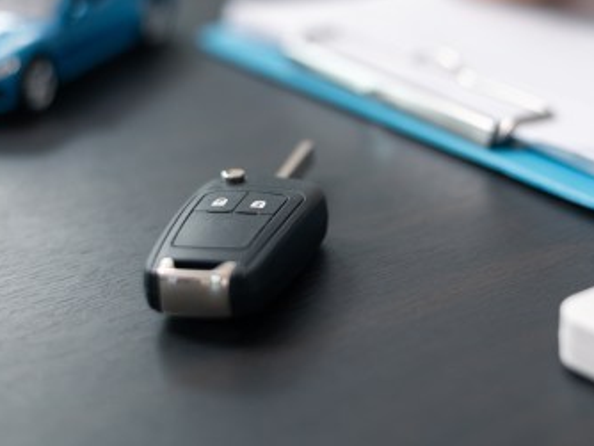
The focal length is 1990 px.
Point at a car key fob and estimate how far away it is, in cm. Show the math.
Position in the image: (237, 242)
Opposite edges: (152, 306), (315, 185)
Size in pixels = sqrt((315 - 152)**2 + (306 - 185)**2) = 203 px
Physical size ~ 5.6 cm
Depth = focal length * physical size / size in pixels = 1990 * 5.6 / 203 = 54.9 cm
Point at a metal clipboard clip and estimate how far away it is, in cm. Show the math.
Position in the image: (418, 82)
Opposite edges: (283, 43), (546, 118)
Size in pixels = sqrt((546 - 283)**2 + (118 - 43)**2) = 273 px
Physical size ~ 9.4 cm
Depth = focal length * physical size / size in pixels = 1990 * 9.4 / 273 = 68.5 cm
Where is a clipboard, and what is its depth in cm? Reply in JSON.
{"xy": [431, 130], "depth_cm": 66.0}
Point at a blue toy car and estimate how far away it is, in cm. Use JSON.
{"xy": [38, 27], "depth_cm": 69.7}
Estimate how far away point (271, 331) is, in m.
0.545
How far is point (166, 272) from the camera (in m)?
0.542
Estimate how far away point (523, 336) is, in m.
0.539
